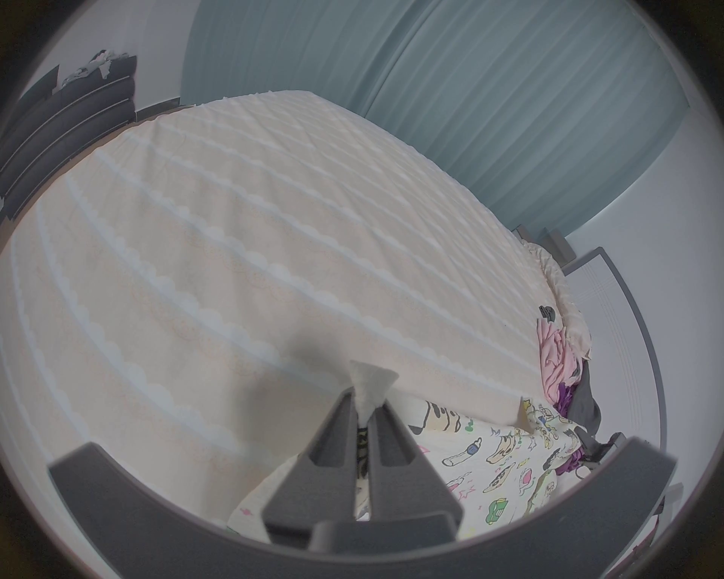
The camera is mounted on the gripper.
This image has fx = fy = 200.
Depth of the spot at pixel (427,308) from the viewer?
270 mm
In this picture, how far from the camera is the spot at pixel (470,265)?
409 mm
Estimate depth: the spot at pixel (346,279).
229 mm
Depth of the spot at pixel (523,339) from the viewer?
385 mm
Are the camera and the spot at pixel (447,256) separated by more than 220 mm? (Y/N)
Y
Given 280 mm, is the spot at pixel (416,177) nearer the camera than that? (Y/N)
N
